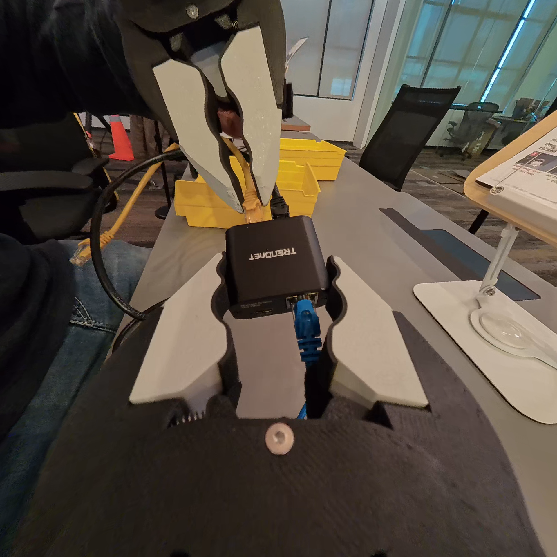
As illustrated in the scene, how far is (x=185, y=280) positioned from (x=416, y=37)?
604.9 cm

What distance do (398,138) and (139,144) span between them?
6.667ft

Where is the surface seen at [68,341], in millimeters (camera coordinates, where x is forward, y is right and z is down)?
(288, -259, 78)

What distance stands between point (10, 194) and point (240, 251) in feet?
1.848

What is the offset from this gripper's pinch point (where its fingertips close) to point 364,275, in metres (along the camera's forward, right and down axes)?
(0.281, 0.160, 0.009)

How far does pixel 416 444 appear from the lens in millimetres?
52

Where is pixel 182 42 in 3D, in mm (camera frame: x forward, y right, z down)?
(132, -54, -133)

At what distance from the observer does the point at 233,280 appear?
12.0 centimetres

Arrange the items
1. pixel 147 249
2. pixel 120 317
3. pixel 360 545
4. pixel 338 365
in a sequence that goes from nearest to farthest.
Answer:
1. pixel 360 545
2. pixel 338 365
3. pixel 120 317
4. pixel 147 249

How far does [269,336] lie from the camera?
1.027ft

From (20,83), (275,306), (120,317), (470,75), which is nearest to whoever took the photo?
(275,306)

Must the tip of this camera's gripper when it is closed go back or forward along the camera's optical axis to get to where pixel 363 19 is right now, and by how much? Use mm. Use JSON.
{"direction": "forward", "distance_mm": 3751}

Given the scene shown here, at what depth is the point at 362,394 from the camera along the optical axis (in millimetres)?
64

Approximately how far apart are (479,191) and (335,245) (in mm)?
246

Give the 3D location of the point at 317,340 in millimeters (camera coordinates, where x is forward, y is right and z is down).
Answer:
(107, 18, 28)

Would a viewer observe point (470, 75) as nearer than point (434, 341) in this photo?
No

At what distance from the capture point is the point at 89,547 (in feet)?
0.120

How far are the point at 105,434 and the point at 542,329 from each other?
1.742 ft

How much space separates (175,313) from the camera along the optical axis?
87 millimetres

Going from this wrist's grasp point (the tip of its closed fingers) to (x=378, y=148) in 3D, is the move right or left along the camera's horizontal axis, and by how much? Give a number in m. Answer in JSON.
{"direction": "right", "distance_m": 0.590}

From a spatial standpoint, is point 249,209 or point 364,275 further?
point 364,275

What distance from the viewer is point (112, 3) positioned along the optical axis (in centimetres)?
18.8

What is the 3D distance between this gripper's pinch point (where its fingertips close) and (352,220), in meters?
0.520

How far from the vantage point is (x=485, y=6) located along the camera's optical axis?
12.799ft

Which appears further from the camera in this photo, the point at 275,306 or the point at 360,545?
the point at 275,306

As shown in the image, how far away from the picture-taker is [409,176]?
3510 mm

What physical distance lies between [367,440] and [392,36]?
575.9 centimetres
